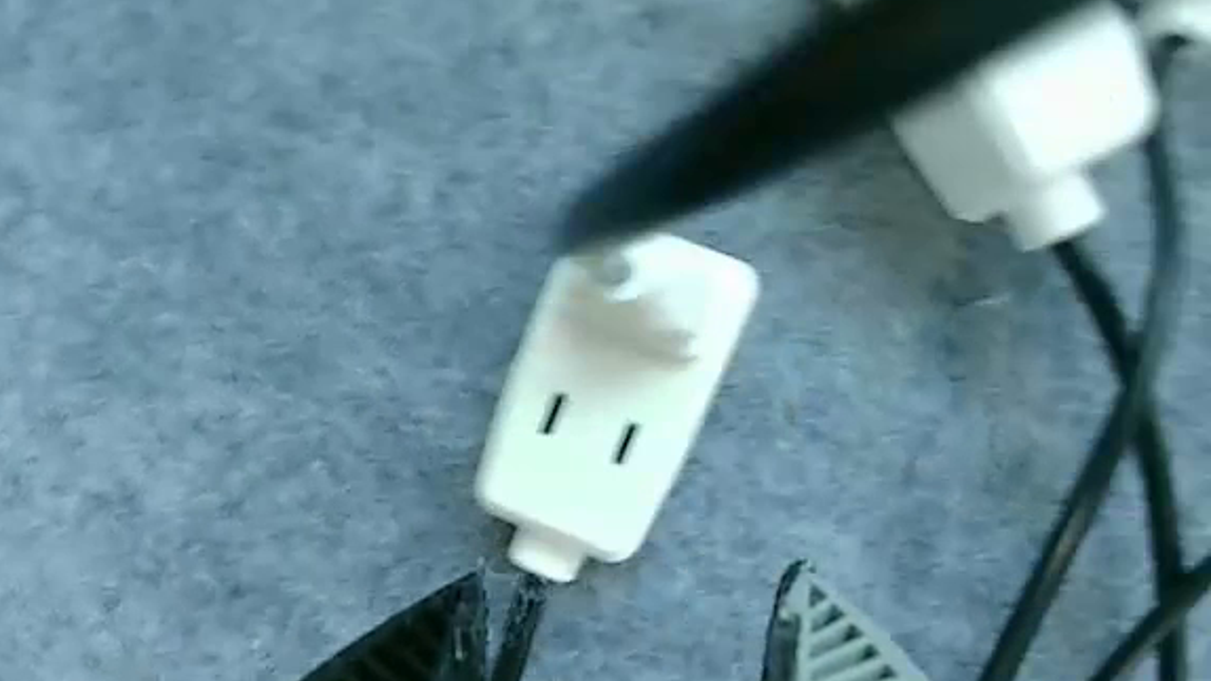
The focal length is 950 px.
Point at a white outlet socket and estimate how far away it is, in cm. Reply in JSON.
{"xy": [610, 418], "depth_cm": 13.9}
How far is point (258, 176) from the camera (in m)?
0.17
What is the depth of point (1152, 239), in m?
0.14
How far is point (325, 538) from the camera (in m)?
0.17
